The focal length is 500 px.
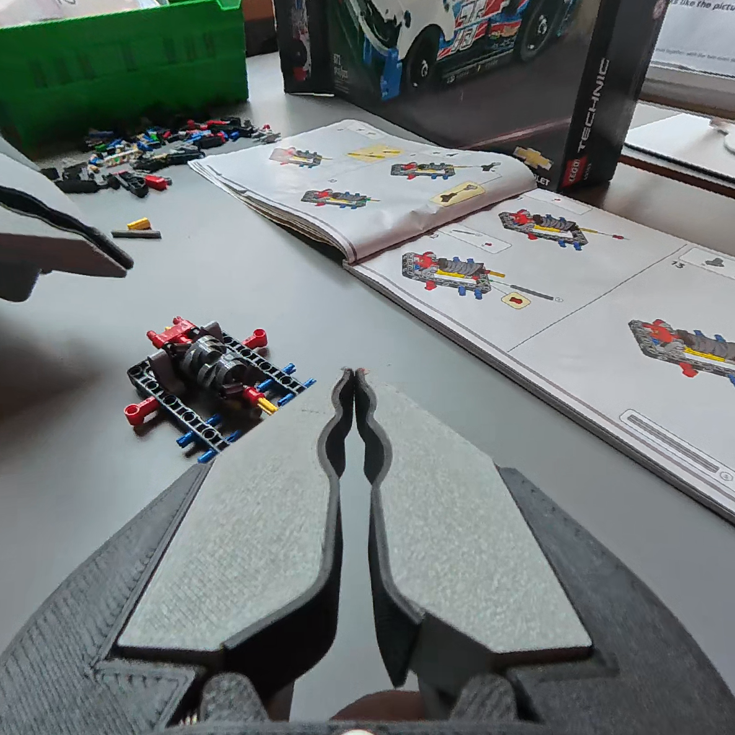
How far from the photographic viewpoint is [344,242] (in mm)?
346

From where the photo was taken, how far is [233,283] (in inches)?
13.47

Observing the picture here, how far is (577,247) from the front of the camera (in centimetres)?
35.5

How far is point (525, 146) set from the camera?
1.428 ft

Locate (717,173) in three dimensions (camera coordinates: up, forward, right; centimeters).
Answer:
(15.6, 44.7, 29.3)

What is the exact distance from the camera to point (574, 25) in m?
0.37

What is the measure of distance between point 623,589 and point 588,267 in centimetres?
30.0

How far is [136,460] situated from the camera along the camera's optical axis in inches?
8.93

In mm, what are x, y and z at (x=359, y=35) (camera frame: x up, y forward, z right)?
(352, 587, -10)

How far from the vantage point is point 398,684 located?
5.62 inches

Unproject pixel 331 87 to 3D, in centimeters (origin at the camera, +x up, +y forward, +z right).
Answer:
(34.2, 67.1, -4.6)

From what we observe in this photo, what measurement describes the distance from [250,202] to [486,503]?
402mm

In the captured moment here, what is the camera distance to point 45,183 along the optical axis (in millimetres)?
274

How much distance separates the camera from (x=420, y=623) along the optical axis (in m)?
0.07
